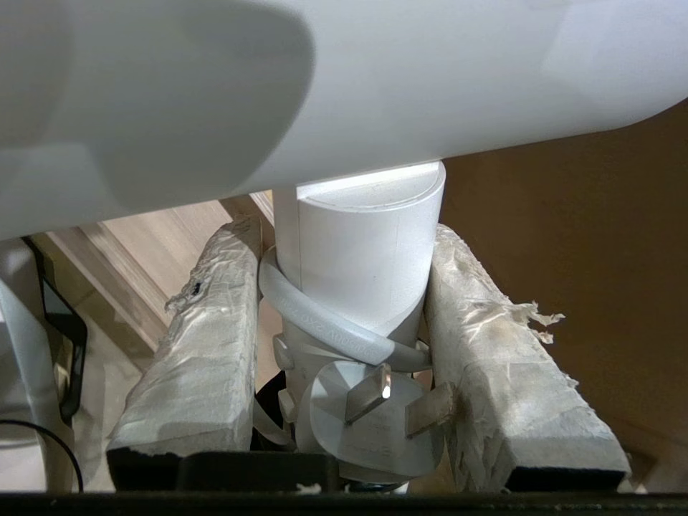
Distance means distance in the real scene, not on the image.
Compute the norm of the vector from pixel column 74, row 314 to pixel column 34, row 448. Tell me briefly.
About 18.8 cm, straight-line.
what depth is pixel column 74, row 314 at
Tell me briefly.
I'd estimate 65.2 cm.
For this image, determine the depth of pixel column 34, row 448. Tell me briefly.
57.2 cm from the camera.
